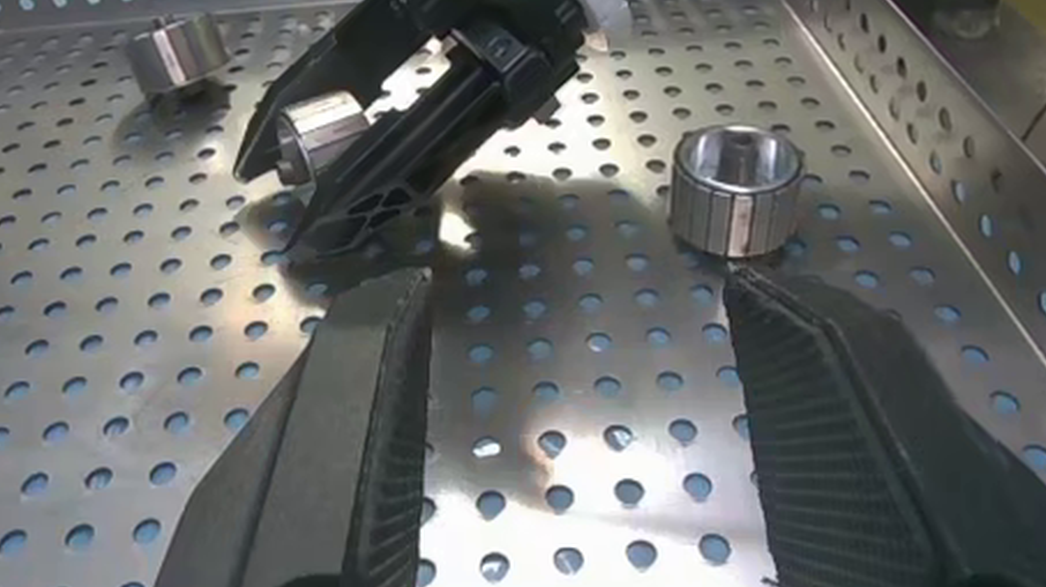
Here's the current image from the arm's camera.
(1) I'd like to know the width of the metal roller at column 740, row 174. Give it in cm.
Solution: 3.2 cm
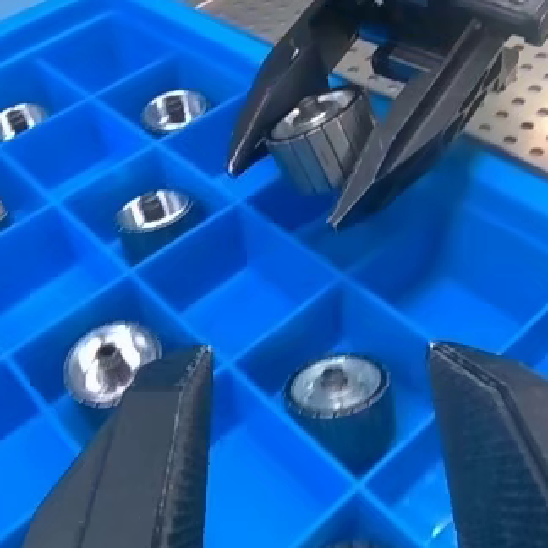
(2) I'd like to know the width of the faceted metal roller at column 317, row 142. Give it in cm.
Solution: 3.4 cm
